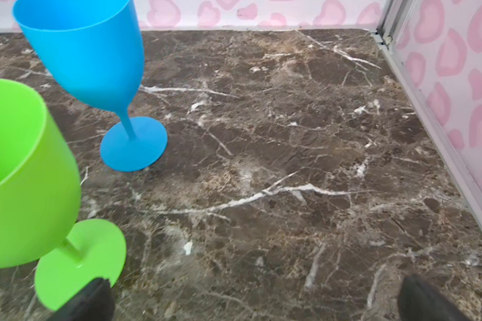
[request] how far is the stem at (x=73, y=252) in front of gripper along the direction its pointing
A rough figure will do.
[reply] Close to 113 mm.
[request] Determine if the stem at (x=73, y=252) is positioned left of the end effector.
[reply] yes
